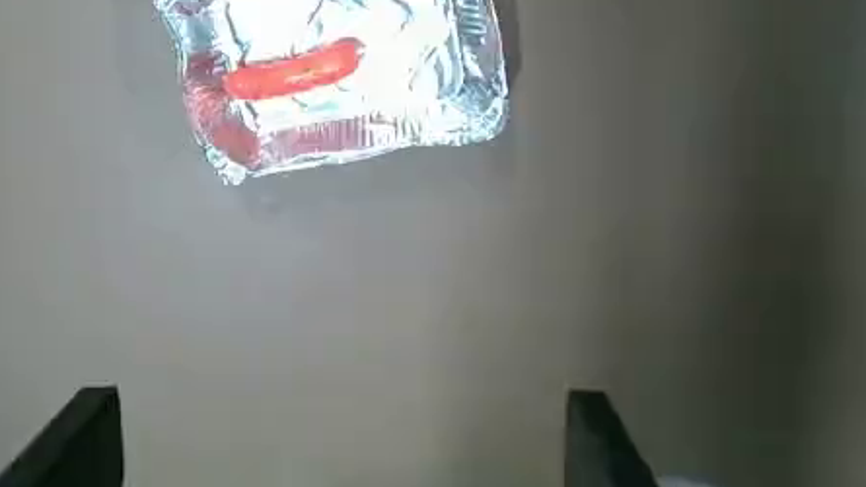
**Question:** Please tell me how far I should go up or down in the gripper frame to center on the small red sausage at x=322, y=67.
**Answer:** 6.5 cm up

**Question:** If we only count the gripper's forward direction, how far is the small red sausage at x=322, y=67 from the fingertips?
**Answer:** about 41.0 cm

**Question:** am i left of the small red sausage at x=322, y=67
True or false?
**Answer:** false

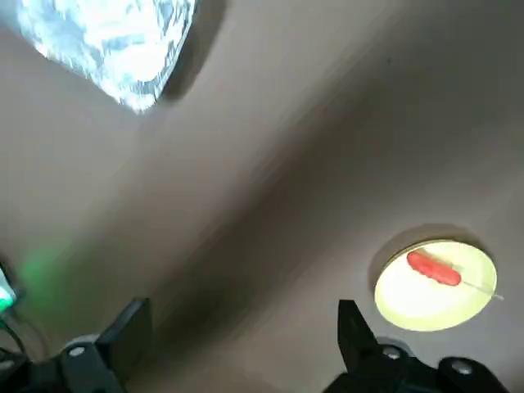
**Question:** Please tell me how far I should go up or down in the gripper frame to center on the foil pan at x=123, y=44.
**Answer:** 20.6 cm up

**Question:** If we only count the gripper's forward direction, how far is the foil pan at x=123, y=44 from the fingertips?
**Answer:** about 24.2 cm

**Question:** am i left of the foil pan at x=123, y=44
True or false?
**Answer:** false

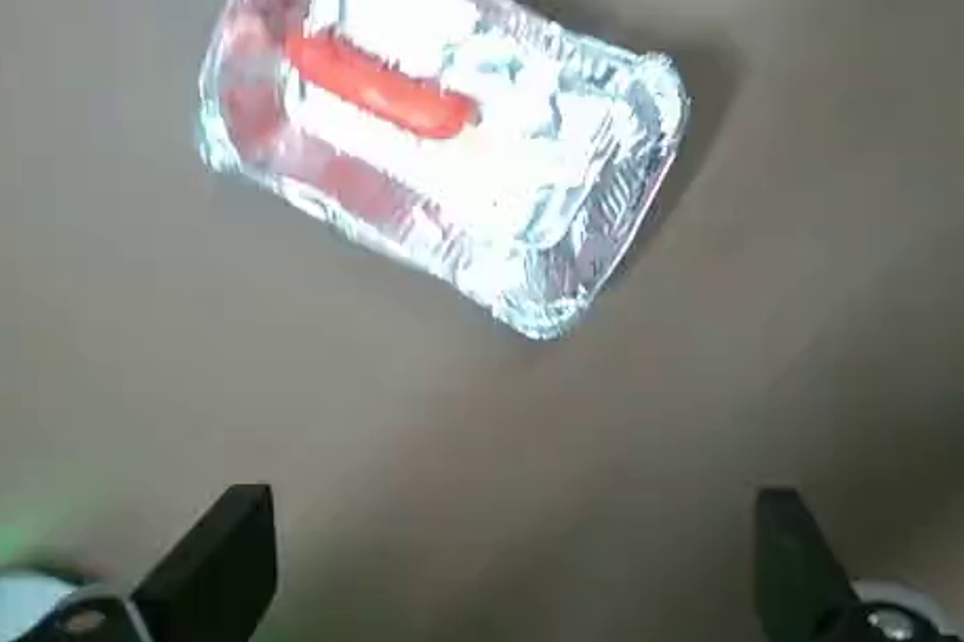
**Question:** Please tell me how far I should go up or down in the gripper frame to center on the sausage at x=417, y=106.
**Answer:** 8.3 cm up

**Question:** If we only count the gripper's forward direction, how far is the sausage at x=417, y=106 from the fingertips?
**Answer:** about 28.5 cm

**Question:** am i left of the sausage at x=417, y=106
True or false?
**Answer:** false

